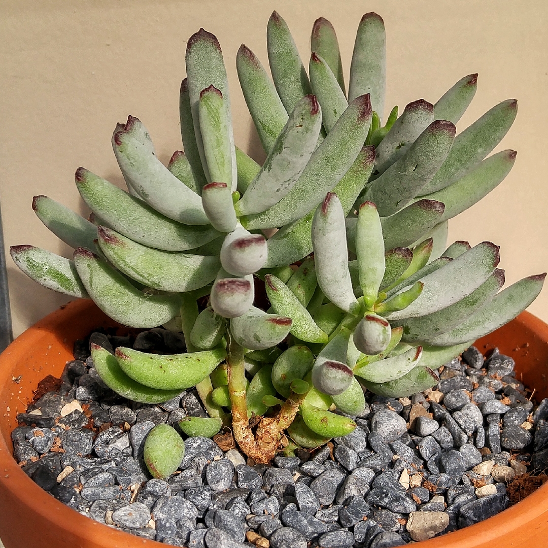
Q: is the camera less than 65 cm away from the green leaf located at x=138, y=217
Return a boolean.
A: true
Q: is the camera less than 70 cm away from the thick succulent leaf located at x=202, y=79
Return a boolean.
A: true
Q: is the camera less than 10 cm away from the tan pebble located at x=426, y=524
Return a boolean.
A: false
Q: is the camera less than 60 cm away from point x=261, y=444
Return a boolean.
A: true
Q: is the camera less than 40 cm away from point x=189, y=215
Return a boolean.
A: true
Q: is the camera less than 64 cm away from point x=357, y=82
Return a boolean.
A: true
